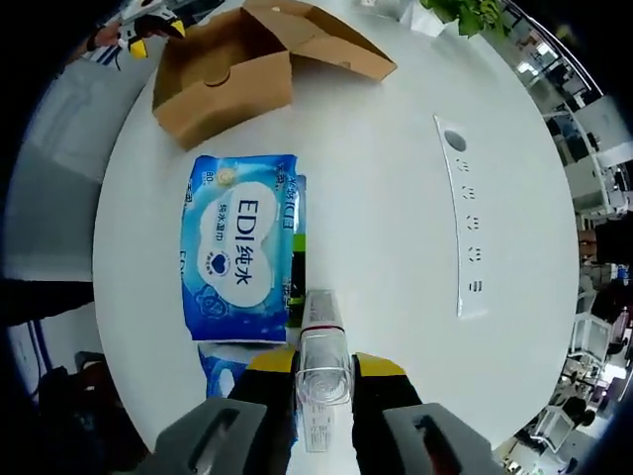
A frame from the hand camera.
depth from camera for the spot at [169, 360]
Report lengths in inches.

roughly 7.4 in

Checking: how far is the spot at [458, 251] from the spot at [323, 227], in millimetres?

roughly 169 mm

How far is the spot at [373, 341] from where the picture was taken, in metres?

roughly 0.209 m

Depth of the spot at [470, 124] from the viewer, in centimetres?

roughly 24.0 cm

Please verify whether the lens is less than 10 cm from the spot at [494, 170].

no

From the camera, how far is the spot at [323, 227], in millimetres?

roughly 212 mm

